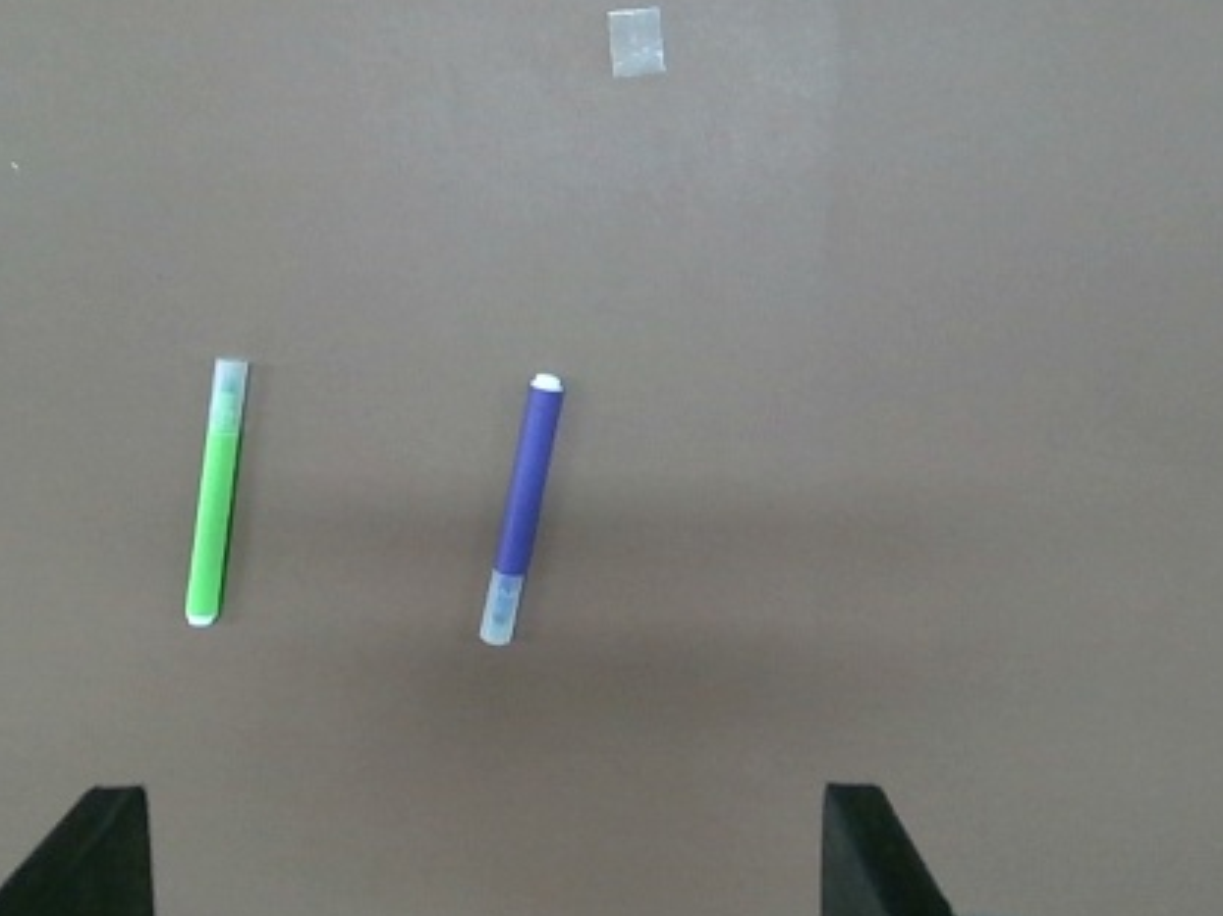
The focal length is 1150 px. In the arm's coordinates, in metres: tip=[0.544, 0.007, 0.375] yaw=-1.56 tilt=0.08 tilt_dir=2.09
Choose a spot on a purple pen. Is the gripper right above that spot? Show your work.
Purple pen: pixel (546, 390)
Where the gripper would land: (598, 407)
Offset right in the picture ≈ -0.024 m
Offset up in the picture ≈ 0.010 m
Picture right, in the arm's axes = (cos(yaw), sin(yaw)) = (cos(-1.56), sin(-1.56)) = (0.011, -1.000)
Picture up, in the arm's axes = (-sin(yaw), cos(yaw)) = (1.000, 0.011)
Move = offset right · picture right + offset up · picture up = -0.024 · (0.011, -1.000) + 0.010 · (1.000, 0.011) = (0.010, 0.024) m
Target = tip + move = (0.544, 0.007) + (0.010, 0.024) = (0.554, 0.031) m
Distance to move = √(0.010² + 0.024²) = 0.026 m
Lined up (within 0.02 m)? 0.026 ≥ 0.02, so no
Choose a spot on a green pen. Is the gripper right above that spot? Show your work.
Green pen: pixel (234, 375)
Where the gripper would land: (598, 407)
Offset right in the picture ≈ -0.175 m
Offset up in the picture ≈ 0.019 m
Picture right, in the arm's axes = (cos(yaw), sin(yaw)) = (cos(-1.56), sin(-1.56)) = (0.011, -1.000)
Picture up, in the arm's axes = (-sin(yaw), cos(yaw)) = (1.000, 0.011)
Move = offset right · picture right + offset up · picture up = -0.175 · (0.011, -1.000) + 0.019 · (1.000, 0.011) = (0.017, 0.175) m
Target = tip + move = (0.544, 0.007) + (0.017, 0.175) = (0.561, 0.182) m
Distance to move = √(0.017² + 0.175²) = 0.176 m
Lined up (within 0.02 m)? 0.176 ≥ 0.02, so no
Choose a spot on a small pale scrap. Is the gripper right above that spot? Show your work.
Small pale scrap: pixel (632, 27)
Where the gripper would land: (598, 407)
Offset right in the picture ≈ 0.018 m
Offset up in the picture ≈ 0.176 m
Picture right, in the arm's axes = (cos(yaw), sin(yaw)) = (cos(-1.56), sin(-1.56)) = (0.011, -1.000)
Picture up, in the arm's axes = (-sin(yaw), cos(yaw)) = (1.000, 0.011)
Move = offset right · picture right + offset up · picture up = 0.018 · (0.011, -1.000) + 0.176 · (1.000, 0.011) = (0.176, -0.016) m
Target = tip + move = (0.544, 0.007) + (0.176, -0.016) = (0.720, -0.009) m
Distance to move = √(0.176² + (-0.016)²) = 0.177 m
Lined up (within 0.02 m)? 0.177 ≥ 0.02, so no
